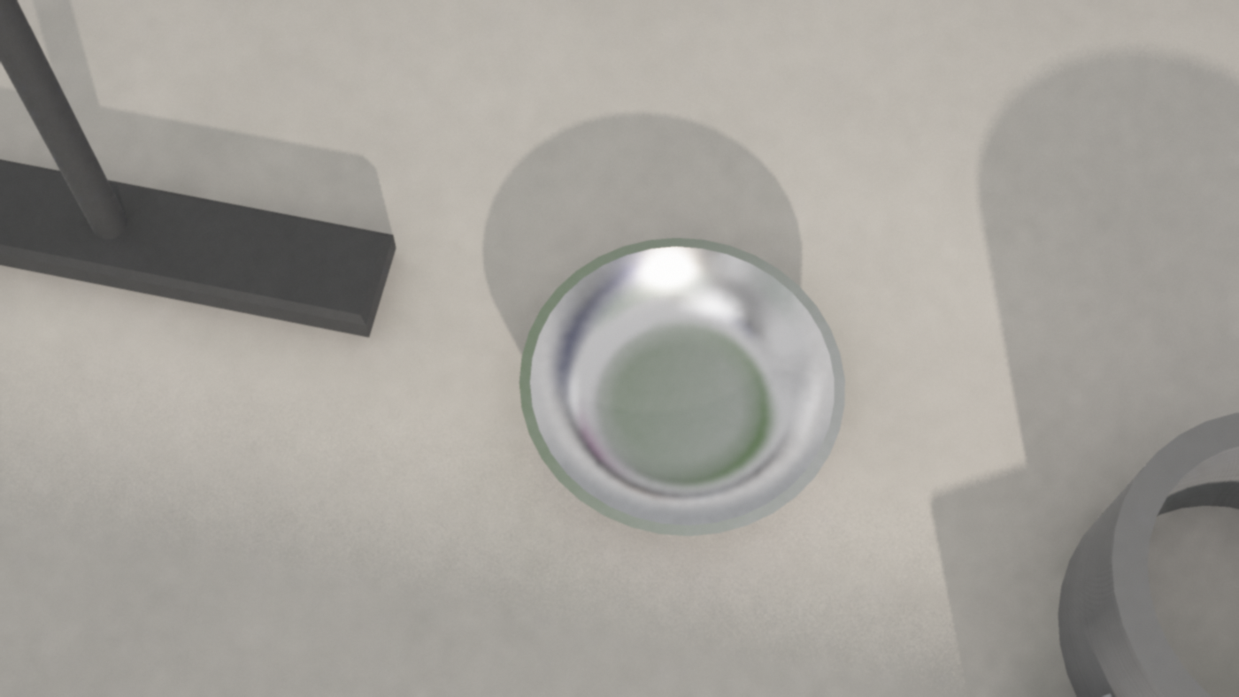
Measured from the camera, the bowl at (682,386) is 17.9 in away.
Of the point at (1110,530) and the point at (385,283), the one sitting further away is the point at (385,283).
The z-distance from the camera to the point at (905,593) is 17.1 in.
The estimated distance from the point at (905,593) to the bowl at (682,386) is 3.3 in.
In camera coordinates, the point at (339,233) has a depth of 18.3 in.
The point at (737,263) lies at roughly 18.0 in from the camera.
Judging by eye, the point at (57,155) is 16.6 in from the camera.
From where the picture was taken, the point at (1088,414) is about 18.1 in away.
